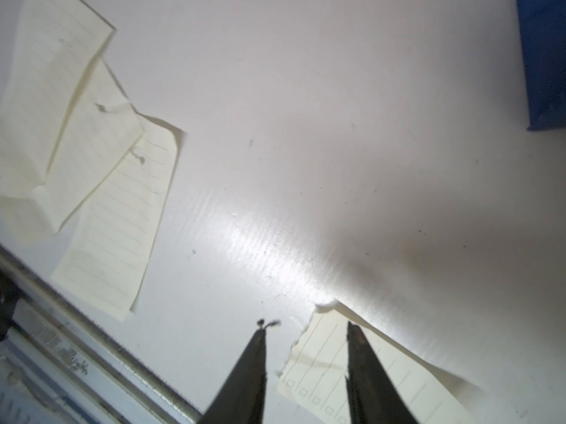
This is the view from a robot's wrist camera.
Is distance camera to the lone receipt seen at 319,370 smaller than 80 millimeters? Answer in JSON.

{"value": false}

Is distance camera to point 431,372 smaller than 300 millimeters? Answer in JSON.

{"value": true}

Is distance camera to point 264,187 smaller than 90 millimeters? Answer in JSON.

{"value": false}

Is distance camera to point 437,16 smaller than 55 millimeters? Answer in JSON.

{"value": false}

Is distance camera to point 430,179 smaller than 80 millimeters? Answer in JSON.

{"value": false}

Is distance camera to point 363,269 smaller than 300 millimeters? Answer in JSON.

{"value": true}

